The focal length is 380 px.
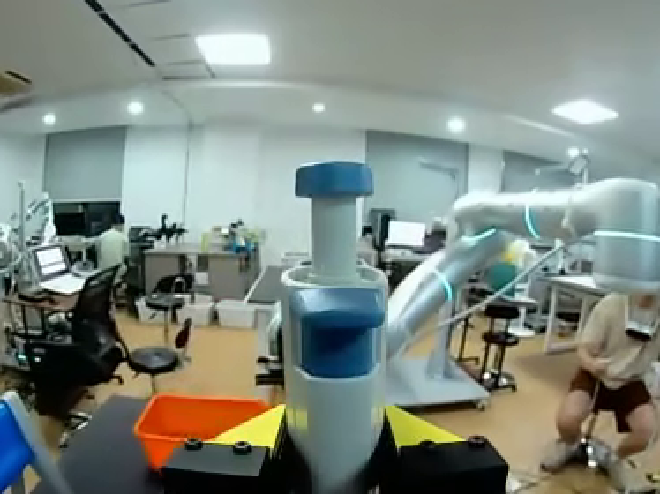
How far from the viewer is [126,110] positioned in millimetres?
4130

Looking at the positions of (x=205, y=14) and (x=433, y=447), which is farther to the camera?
(x=205, y=14)

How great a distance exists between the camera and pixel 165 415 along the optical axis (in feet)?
2.10

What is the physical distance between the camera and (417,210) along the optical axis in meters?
5.64

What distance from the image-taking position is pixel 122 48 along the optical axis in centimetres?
254.6

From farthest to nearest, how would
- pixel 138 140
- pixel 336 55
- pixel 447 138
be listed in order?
pixel 447 138, pixel 138 140, pixel 336 55

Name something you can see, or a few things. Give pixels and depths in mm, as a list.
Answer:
- blue plunger [332, 341]: 76 mm

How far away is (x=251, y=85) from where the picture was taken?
361.9 centimetres

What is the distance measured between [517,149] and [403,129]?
201.6 centimetres

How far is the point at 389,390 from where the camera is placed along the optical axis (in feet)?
7.65

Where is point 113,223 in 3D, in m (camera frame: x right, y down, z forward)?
(-3.341, -0.411, 5.115)

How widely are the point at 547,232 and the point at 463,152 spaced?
549.0cm

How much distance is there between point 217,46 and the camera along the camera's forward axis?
8.949ft

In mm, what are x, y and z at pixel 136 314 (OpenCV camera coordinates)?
(-2209, 750, 3828)

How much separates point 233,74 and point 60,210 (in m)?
3.89

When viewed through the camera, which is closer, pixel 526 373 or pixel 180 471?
pixel 180 471

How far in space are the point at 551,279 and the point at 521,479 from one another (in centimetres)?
226.6

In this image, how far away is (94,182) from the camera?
508.7 cm
